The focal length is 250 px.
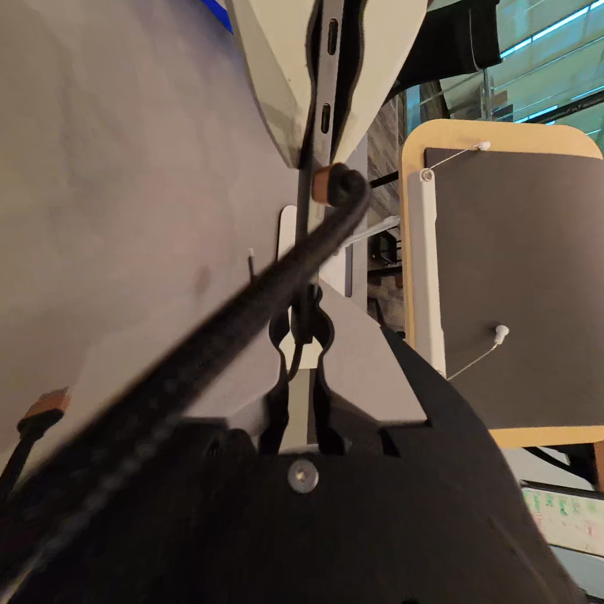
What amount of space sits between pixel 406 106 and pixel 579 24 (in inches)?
128.21

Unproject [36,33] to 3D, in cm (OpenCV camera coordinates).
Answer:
(-17.9, -18.2, 17.1)

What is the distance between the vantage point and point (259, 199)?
12.46 inches

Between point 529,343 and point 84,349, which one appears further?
point 529,343

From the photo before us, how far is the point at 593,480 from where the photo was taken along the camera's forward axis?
1033 millimetres

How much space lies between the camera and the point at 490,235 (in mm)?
262

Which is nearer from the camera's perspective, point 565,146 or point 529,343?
point 529,343

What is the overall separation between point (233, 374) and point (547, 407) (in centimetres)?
33.3

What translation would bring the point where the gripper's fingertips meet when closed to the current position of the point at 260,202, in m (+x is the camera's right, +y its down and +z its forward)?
(-0.052, -0.110, 0.165)

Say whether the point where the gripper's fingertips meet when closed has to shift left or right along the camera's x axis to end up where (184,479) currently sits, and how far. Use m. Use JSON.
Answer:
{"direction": "left", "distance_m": 0.023}

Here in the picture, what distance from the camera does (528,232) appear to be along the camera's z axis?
0.267 m

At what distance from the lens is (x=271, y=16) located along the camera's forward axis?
7.1 cm

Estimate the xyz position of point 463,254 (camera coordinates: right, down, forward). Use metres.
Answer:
(0.164, -0.048, 0.257)

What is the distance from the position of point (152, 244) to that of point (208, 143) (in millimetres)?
130

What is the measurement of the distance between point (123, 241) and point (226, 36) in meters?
0.279

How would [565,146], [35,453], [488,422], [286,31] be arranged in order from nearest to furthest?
[286,31], [35,453], [488,422], [565,146]

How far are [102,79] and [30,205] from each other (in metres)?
0.119

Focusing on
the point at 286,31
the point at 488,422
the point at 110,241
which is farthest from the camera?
the point at 488,422

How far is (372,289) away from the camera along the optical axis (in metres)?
2.250

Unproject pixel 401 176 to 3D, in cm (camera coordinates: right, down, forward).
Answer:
(10.4, -13.1, 26.6)

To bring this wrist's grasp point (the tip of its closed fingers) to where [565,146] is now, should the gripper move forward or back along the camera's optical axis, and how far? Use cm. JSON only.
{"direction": "forward", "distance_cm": 12.7}

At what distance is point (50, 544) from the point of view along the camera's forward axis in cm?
4.4

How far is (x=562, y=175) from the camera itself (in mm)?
276

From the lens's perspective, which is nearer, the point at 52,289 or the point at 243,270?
the point at 52,289

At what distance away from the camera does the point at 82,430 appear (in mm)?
176

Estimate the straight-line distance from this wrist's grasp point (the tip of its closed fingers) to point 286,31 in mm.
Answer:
101

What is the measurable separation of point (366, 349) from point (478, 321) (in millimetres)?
230
